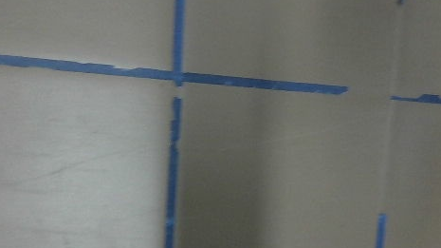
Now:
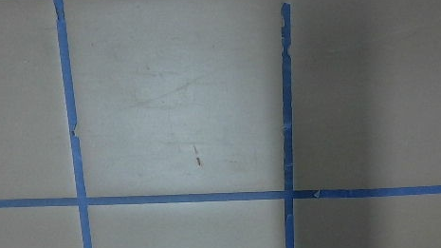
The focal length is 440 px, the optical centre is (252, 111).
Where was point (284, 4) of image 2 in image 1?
[175, 98]
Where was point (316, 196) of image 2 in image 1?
out of view
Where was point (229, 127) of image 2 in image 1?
[105, 219]
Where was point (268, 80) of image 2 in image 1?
[152, 172]
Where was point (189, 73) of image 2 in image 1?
[66, 158]
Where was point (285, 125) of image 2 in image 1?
[168, 221]
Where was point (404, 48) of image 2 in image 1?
[292, 153]
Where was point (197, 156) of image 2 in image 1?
[67, 247]
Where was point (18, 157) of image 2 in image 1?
out of view
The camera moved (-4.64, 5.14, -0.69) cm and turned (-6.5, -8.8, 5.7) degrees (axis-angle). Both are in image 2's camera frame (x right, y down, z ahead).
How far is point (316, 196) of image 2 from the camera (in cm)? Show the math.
Same point in image 1: out of view, so can't triangulate
Estimated depth ~ 51.4 cm
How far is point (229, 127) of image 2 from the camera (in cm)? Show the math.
Same point in image 1: (105, 219)
Lens distortion: small
Without the rotation = (105, 219) rotated by (6.5, 8.8, -5.7) degrees = (188, 174)
Parallax in y = 174 - 127 = 47 px
Pixels from centre = 174 - 111 = 63 px
Depth = (focal length * move down - pixels from centre * move ahead) / parallax = (440 * 5.14 - 63 * (-0.69)) / 47 = (2261.6 - (-43.47)) / 47 = 2305.07 / 47 = 49.0 cm
